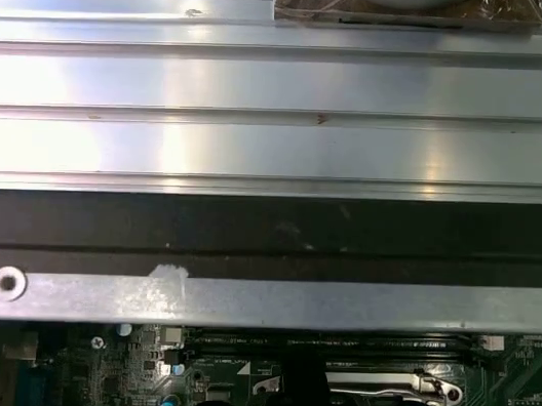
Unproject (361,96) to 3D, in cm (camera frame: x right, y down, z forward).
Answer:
(5.5, -6.4, 24.7)

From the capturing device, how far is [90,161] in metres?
0.241

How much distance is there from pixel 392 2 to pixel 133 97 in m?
0.162

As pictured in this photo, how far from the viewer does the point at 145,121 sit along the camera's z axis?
9.67 inches

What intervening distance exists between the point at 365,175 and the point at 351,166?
10mm

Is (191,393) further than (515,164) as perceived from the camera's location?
No

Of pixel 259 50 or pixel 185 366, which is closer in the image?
pixel 185 366

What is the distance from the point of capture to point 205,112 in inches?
9.73

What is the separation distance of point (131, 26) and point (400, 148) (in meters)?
0.179

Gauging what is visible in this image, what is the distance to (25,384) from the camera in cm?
18.8

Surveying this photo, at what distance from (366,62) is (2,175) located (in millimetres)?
226

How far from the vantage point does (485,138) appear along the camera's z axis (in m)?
0.244

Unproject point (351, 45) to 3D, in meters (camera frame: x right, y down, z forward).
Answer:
(0.049, -0.095, 0.248)

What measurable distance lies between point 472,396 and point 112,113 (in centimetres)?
25.0

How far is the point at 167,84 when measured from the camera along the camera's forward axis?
0.812ft

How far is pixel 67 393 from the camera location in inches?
7.74

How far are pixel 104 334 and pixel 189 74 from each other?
15.5cm

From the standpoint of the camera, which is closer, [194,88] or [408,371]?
[408,371]

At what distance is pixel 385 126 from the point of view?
24.6 centimetres

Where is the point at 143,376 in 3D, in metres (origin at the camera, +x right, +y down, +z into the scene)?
(-0.063, 0.086, 0.197)

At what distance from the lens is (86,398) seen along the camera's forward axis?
19.6 centimetres
